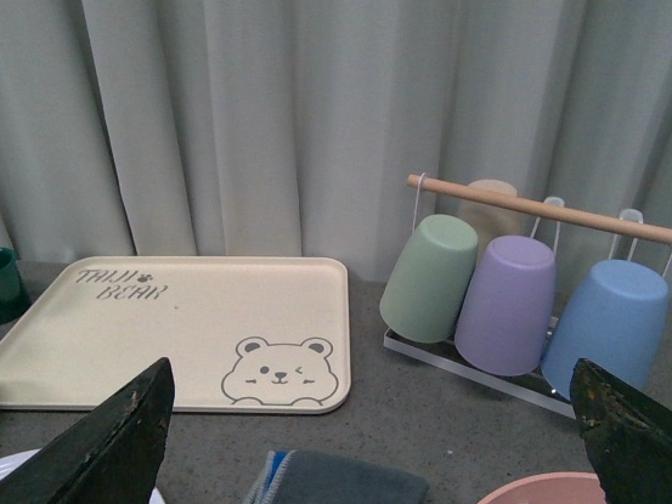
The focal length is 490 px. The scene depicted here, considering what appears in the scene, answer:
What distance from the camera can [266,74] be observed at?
0.523 m

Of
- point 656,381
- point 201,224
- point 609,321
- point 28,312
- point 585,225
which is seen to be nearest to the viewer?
point 609,321

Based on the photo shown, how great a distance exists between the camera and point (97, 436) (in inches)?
2.87

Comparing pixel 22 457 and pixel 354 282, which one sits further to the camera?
pixel 354 282

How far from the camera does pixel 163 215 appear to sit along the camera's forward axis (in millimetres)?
619

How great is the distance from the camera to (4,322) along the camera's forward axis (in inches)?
22.03

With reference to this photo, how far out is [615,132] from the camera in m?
0.551

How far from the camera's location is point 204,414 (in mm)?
440

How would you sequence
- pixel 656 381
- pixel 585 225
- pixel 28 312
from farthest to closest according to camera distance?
pixel 28 312 → pixel 656 381 → pixel 585 225

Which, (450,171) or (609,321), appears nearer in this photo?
(609,321)

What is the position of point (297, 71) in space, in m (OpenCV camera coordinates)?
(-0.044, -0.202, 0.543)

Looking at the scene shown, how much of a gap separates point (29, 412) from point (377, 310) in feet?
1.238

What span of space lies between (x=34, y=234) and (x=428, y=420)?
23.32 inches

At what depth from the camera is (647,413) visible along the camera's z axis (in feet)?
0.268

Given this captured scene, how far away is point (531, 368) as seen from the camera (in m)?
0.421

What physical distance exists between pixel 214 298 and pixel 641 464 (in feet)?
1.829

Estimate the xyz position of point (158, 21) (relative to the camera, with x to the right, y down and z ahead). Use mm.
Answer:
(-192, -250, 519)

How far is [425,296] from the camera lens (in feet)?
1.422

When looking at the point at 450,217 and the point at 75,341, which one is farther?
the point at 75,341

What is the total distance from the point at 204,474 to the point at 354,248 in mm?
340

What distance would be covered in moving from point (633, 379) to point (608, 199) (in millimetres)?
279

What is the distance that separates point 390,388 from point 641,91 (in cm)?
40.6

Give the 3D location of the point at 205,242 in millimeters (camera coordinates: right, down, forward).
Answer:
(-180, -13, 664)
